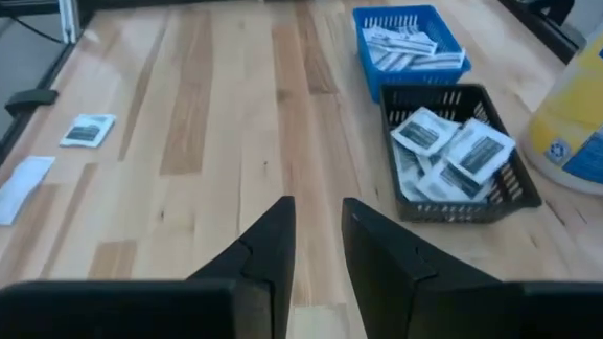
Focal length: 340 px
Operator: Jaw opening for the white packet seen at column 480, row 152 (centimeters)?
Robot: 4.7 centimeters
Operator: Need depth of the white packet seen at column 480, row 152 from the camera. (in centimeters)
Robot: 31.3 centimeters
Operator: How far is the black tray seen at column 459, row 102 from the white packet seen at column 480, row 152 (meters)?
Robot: 0.078 meters
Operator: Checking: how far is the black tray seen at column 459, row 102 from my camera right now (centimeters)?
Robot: 36.8 centimeters
